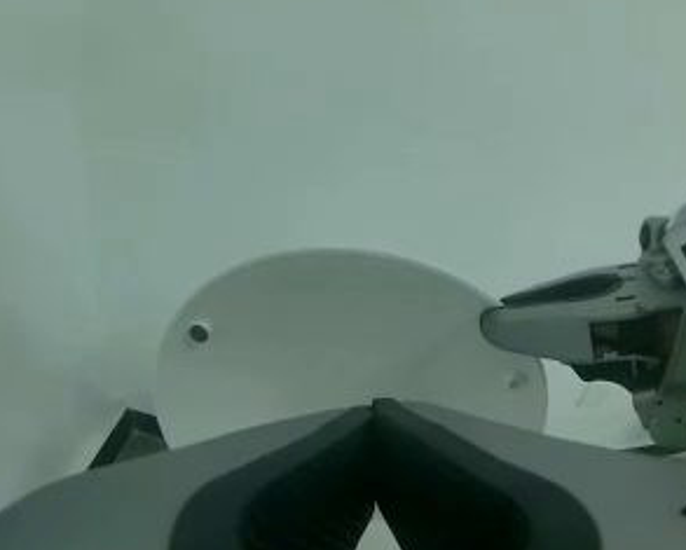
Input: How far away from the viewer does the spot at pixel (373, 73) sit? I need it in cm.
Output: 48.9cm.
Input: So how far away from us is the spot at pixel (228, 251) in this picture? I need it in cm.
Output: 64.3cm.
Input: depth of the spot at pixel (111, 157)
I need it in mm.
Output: 576mm.
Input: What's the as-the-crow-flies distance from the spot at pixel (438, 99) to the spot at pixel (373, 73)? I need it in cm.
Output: 11.1cm.
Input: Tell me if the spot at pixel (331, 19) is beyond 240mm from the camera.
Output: Yes.
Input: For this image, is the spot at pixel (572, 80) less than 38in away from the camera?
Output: Yes.
